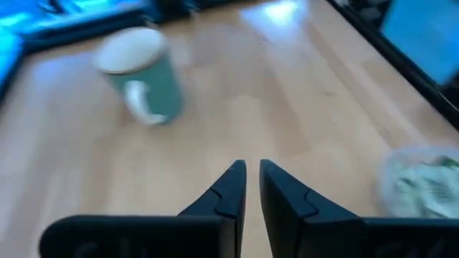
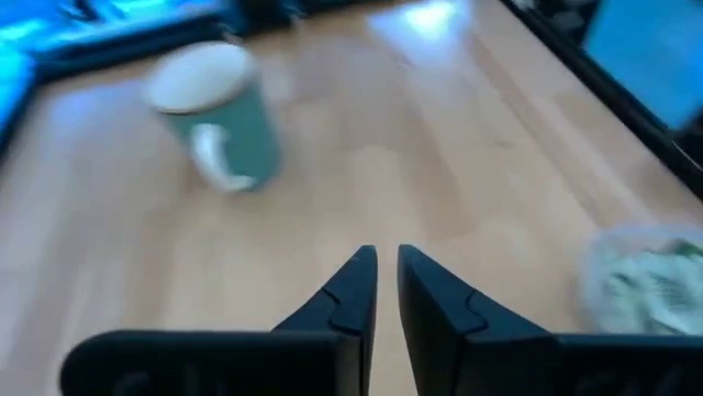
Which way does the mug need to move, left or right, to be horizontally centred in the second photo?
Right
